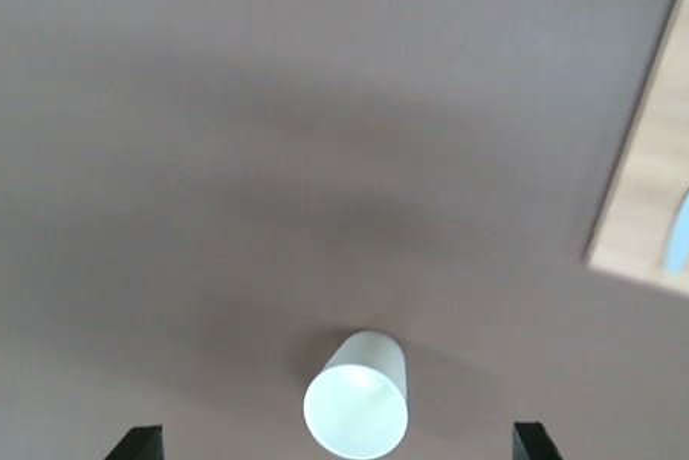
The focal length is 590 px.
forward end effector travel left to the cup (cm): 25.7
